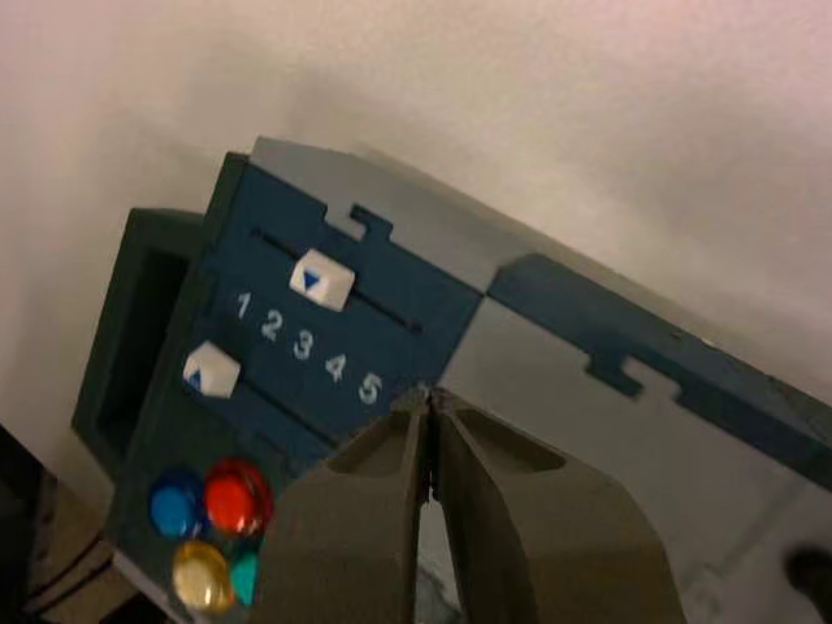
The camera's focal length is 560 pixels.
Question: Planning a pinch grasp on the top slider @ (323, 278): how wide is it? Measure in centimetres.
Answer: 2.1 centimetres

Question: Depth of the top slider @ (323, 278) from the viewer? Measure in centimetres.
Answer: 18.9 centimetres

